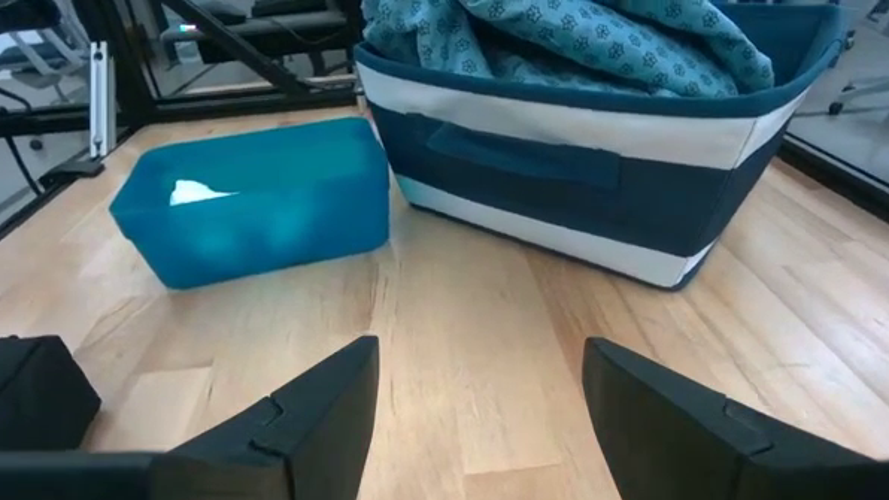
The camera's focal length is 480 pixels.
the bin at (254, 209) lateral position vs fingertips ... Left by 138mm
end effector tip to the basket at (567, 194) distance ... 211mm
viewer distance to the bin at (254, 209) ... 322mm
